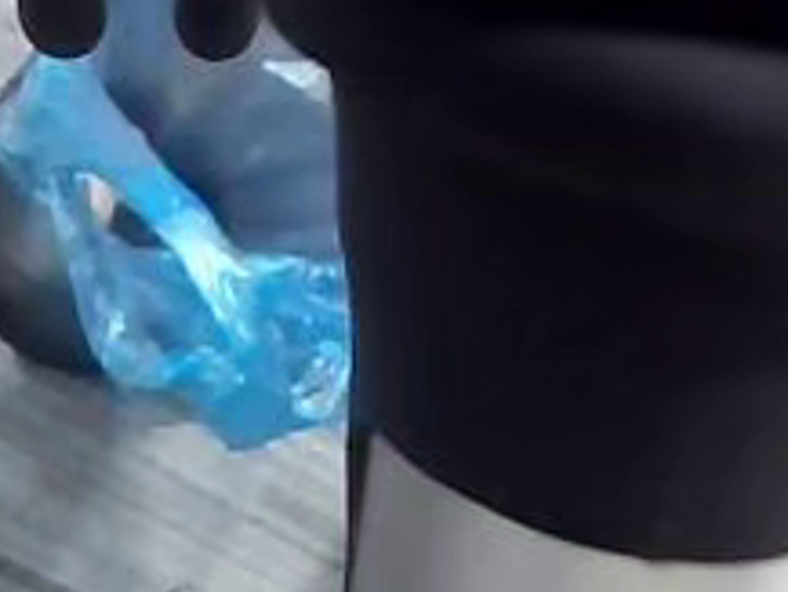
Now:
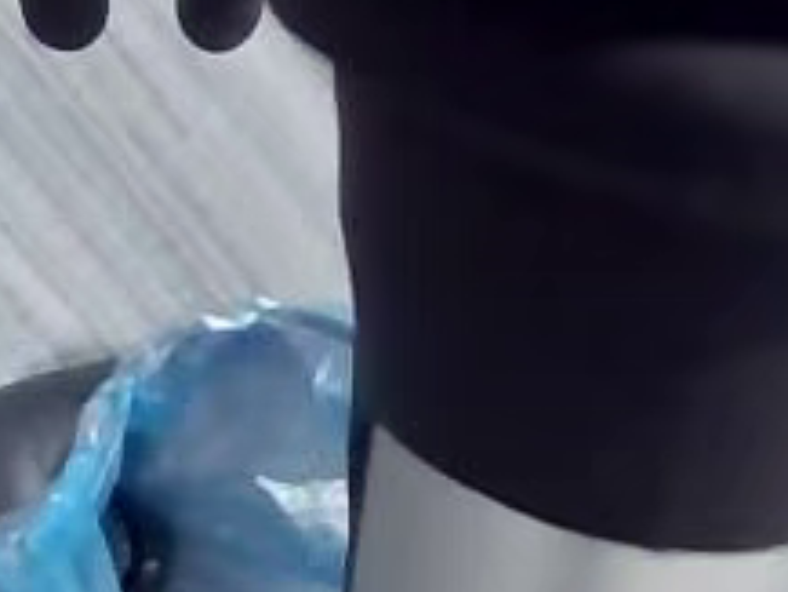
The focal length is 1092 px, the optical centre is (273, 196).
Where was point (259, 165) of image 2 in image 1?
out of view
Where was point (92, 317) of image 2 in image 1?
hidden
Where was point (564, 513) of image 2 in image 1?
on the gripper
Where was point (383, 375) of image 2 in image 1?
on the gripper
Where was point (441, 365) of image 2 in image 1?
on the gripper
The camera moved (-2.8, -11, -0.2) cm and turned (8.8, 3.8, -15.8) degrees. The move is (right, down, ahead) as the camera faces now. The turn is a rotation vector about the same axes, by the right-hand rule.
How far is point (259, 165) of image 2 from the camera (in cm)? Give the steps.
In image 1: out of view, so can't triangulate
Estimated depth ≈ 71.8 cm
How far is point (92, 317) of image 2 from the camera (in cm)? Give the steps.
In image 1: hidden, so can't triangulate
Estimated depth ≈ 64.6 cm
